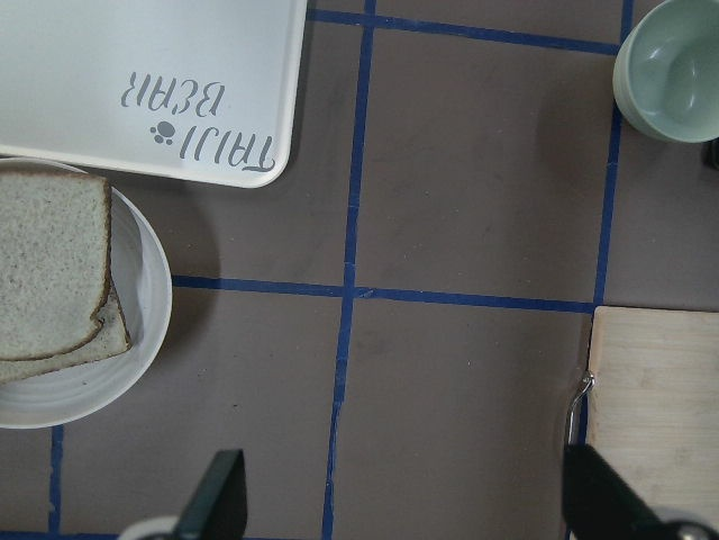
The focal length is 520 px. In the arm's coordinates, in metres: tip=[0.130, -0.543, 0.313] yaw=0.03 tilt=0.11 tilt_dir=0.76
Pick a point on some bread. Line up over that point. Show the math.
Bread: at (53, 213)
Where the gripper would land: (347, 328)
Error right in the picture ≈ -0.214 m
Error up in the picture ≈ 0.101 m
Picture right, in the arm's axes = (cos(yaw), sin(yaw)) = (cos(0.03), sin(0.03)) = (1.000, 0.030)
Picture up, in the arm's axes = (-sin(yaw), cos(yaw)) = (-0.030, 1.000)
Move = error right × picture right + error up × picture up = -0.214 × (1.000, 0.030) + 0.101 × (-0.030, 1.000) = (-0.217, 0.095) m
New position = tip + move = (0.130, -0.543) + (-0.217, 0.095) = (-0.087, -0.448) m
Distance to move = √((-0.217)² + 0.095²) = 0.237 m
Lined up already (within 0.02 m)? 0.237 ≥ 0.02, so no
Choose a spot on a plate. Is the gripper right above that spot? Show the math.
Plate: at (56, 398)
Where the gripper would land: (347, 328)
Error right in the picture ≈ -0.245 m
Error up in the picture ≈ -0.048 m
Picture right, in the arm's axes = (cos(yaw), sin(yaw)) = (cos(0.03), sin(0.03)) = (1.000, 0.030)
Picture up, in the arm's axes = (-sin(yaw), cos(yaw)) = (-0.030, 1.000)
Move = error right × picture right + error up × picture up = -0.245 × (1.000, 0.030) + (-0.048) × (-0.030, 1.000) = (-0.244, -0.055) m
New position = tip + move = (0.130, -0.543) + (-0.244, -0.055) = (-0.114, -0.598) m
Distance to move = √((-0.244)² + (-0.055)²) = 0.250 m
Lined up (within 0.02 m)? 0.250 ≥ 0.02, so no
